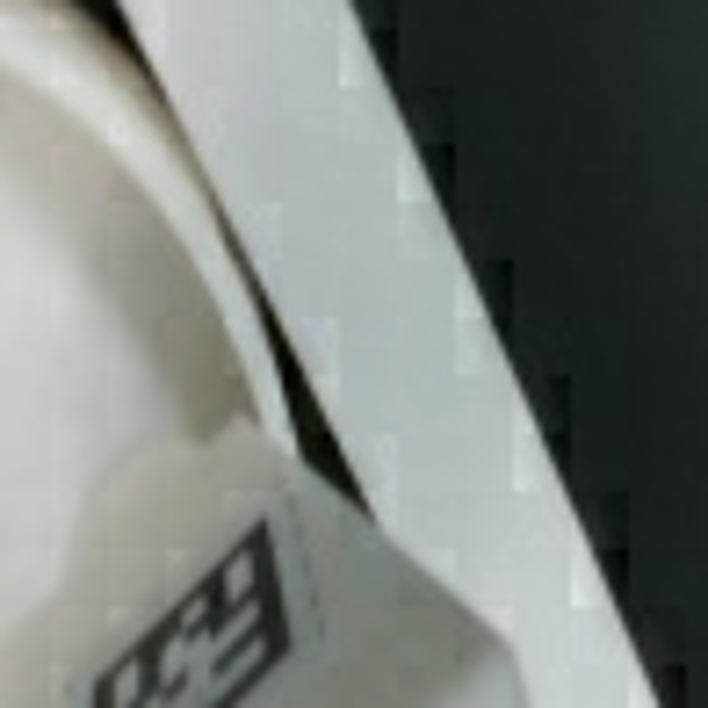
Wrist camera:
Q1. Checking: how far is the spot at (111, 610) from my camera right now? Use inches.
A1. 5.1 in

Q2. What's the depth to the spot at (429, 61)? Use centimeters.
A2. 17.1 cm

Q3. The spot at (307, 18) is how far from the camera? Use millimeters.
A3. 137 mm

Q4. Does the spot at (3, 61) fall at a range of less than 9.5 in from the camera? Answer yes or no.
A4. Yes

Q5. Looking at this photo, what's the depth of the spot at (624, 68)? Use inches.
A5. 7.0 in

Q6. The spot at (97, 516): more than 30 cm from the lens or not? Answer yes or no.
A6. No

